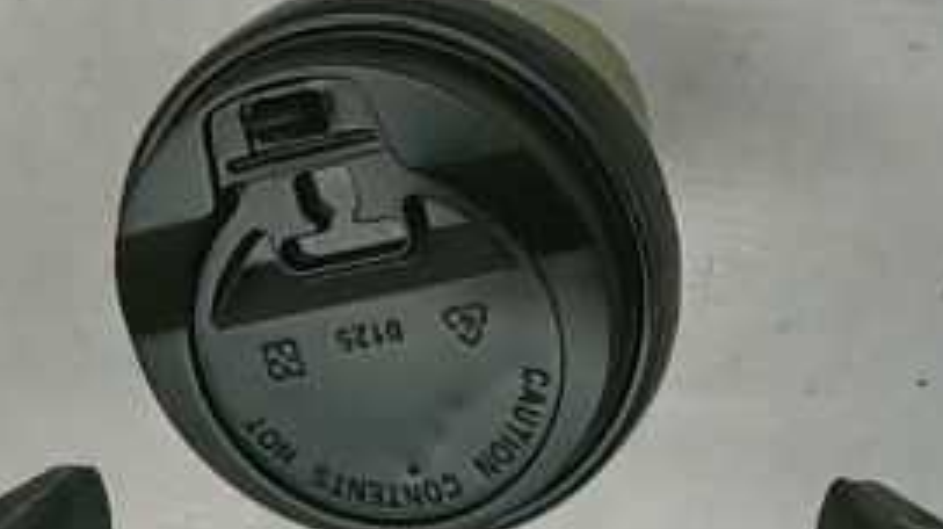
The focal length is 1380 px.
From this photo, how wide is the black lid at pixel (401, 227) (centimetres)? The black lid at pixel (401, 227): about 8.5 cm.
